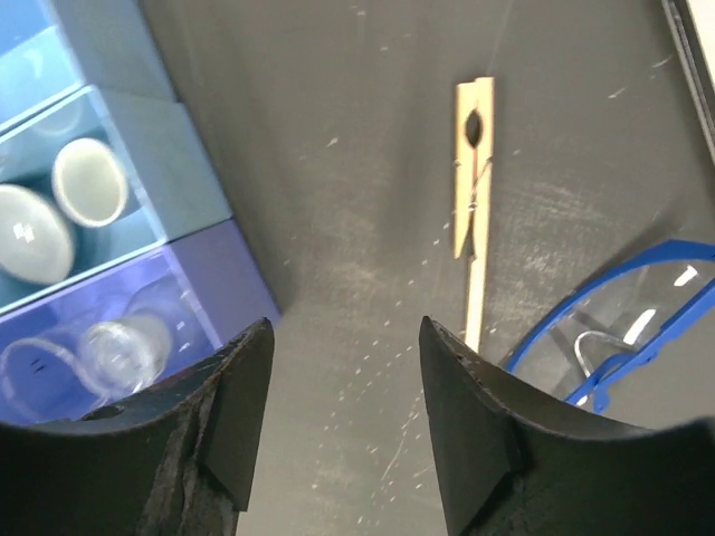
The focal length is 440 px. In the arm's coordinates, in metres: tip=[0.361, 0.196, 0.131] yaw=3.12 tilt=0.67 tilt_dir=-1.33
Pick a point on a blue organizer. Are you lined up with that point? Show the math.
Blue organizer: pixel (101, 28)
Going straight down, the gripper lands at: (387, 263)
Offset right in the picture ≈ -0.135 m
Offset up in the picture ≈ 0.118 m
Picture right, in the arm's axes = (cos(yaw), sin(yaw)) = (cos(3.12), sin(3.12)) = (-1.000, 0.022)
Picture up, in the arm's axes = (-sin(yaw), cos(yaw)) = (-0.022, -1.000)
Move = offset right × picture right + offset up × picture up = -0.135 × (-1.000, 0.022) + 0.118 × (-0.022, -1.000) = (0.132, -0.121) m
Goal = tip + move = (0.361, 0.196) + (0.132, -0.121) = (0.493, 0.075) m
Length of the move = √(0.132² + (-0.121)²) = 0.179 m
Lined up (within 0.02 m)? 0.179 ≥ 0.02, so no
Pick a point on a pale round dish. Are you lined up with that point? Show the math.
Pale round dish: pixel (36, 235)
Going straight down, the gripper lands at: (387, 263)
Offset right in the picture ≈ -0.211 m
Offset up in the picture ≈ 0.012 m
Picture right, in the arm's axes = (cos(yaw), sin(yaw)) = (cos(3.12), sin(3.12)) = (-1.000, 0.022)
Picture up, in the arm's axes = (-sin(yaw), cos(yaw)) = (-0.022, -1.000)
Move = offset right × picture right + offset up × picture up = -0.211 × (-1.000, 0.022) + 0.012 × (-0.022, -1.000) = (0.211, -0.017) m
Goal = tip + move = (0.361, 0.196) + (0.211, -0.017) = (0.572, 0.179) m
Length of the move = √(0.211² + (-0.017)²) = 0.212 m
Lined up (within 0.02 m)? 0.212 ≥ 0.02, so no
